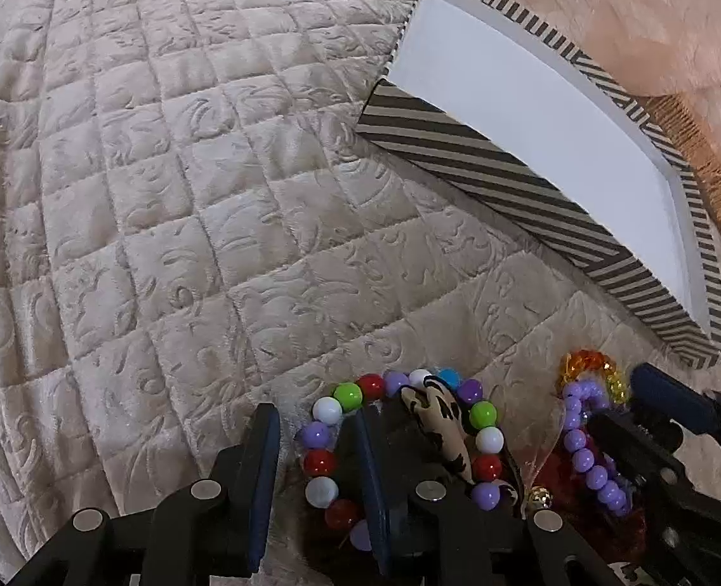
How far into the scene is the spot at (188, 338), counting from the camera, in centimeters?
12.0 cm.

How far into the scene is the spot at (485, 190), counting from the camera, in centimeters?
17.9 cm.

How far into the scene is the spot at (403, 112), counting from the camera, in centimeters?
15.3 cm.

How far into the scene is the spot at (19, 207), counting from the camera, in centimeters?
11.0 cm.

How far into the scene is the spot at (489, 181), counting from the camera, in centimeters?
17.3 cm.

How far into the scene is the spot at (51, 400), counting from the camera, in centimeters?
9.5 cm.

